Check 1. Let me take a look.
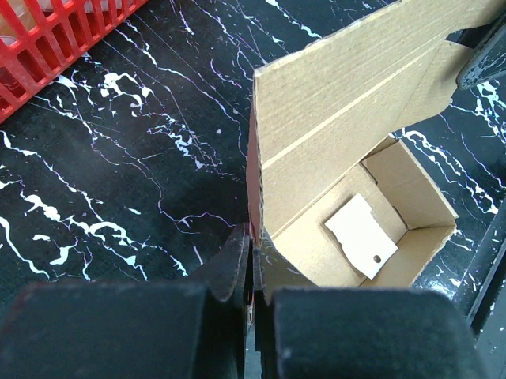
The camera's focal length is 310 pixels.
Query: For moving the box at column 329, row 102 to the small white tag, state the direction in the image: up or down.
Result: down
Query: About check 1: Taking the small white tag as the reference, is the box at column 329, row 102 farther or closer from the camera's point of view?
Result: closer
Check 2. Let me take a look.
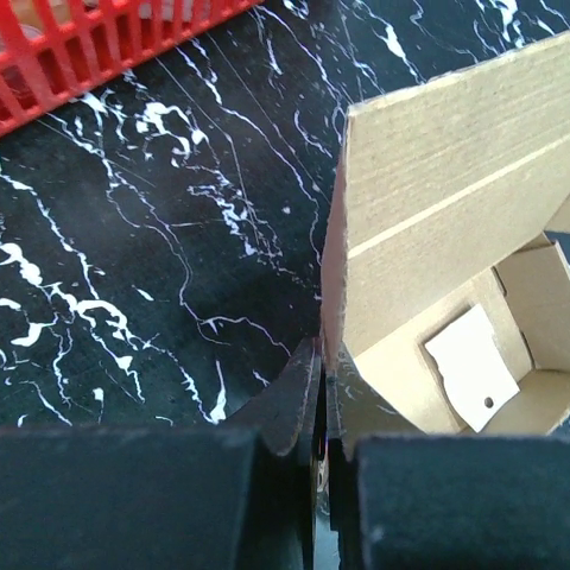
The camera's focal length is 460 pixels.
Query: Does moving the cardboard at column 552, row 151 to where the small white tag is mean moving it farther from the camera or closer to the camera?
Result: farther
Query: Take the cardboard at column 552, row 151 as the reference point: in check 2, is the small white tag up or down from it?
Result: down
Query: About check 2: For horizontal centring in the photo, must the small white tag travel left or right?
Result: left
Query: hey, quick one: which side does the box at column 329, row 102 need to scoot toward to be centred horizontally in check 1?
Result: left
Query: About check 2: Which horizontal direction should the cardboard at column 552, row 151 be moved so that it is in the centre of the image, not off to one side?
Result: left
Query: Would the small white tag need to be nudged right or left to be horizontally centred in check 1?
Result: left
